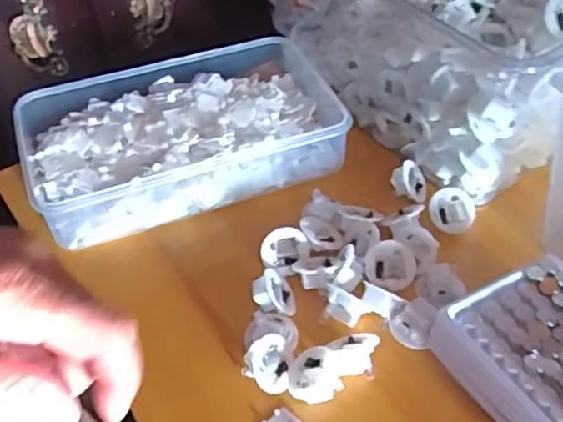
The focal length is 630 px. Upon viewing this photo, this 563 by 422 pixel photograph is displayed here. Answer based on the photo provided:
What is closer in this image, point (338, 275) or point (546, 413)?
point (546, 413)

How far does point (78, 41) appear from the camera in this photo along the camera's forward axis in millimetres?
647

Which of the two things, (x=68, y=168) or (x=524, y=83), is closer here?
(x=524, y=83)

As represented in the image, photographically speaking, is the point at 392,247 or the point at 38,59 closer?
the point at 392,247

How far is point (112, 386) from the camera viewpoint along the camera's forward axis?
0.264 m

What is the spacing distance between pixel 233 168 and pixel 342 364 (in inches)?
7.06

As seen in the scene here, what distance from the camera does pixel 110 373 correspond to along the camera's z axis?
26.0 cm

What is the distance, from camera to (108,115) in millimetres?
514

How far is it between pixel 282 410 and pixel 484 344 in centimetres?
12.1

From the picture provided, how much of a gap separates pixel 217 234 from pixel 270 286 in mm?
94

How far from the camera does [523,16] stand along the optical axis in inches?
17.19

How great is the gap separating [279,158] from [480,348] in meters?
0.219

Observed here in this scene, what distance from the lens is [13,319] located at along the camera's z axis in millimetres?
249

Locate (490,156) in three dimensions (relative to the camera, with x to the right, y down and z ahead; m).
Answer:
(0.142, -0.037, 0.425)

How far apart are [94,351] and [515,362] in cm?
22.2

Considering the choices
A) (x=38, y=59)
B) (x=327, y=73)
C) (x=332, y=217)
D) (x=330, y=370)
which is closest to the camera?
(x=330, y=370)

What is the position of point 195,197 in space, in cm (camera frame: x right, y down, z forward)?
(-6.3, -1.0, 46.9)

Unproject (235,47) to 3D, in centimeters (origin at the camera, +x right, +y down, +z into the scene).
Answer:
(-4.0, -14.3, 55.6)

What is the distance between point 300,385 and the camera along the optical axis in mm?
368

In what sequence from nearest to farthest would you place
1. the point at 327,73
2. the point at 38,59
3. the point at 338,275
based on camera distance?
the point at 338,275, the point at 327,73, the point at 38,59

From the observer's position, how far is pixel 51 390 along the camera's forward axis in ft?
0.861

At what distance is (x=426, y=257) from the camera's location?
431mm

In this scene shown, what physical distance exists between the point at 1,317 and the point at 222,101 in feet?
1.023
